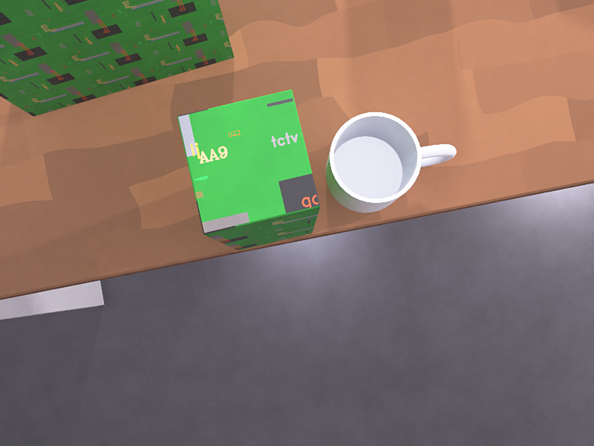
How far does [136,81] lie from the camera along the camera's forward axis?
568mm

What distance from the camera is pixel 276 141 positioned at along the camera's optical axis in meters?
0.361

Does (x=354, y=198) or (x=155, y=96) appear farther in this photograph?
(x=155, y=96)

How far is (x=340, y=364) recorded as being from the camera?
1.320 meters

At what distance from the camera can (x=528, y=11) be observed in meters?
0.586

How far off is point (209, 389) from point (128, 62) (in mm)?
934

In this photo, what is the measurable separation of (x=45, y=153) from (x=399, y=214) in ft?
1.095

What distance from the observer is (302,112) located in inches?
22.76

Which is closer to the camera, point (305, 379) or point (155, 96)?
point (155, 96)

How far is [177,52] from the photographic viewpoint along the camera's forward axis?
1.745 ft

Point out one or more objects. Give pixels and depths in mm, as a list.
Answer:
- box (250, 171): 359 mm

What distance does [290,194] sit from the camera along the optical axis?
1.175 ft

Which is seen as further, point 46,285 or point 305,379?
point 305,379

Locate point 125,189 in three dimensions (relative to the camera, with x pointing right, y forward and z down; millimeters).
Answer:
(-159, 572, -31)

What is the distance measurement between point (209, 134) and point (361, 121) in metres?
0.187

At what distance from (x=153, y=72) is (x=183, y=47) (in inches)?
1.95

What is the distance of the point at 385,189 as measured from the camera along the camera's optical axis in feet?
1.861

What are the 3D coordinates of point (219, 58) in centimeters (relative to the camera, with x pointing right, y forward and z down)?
(-7.2, 57.3, -15.3)
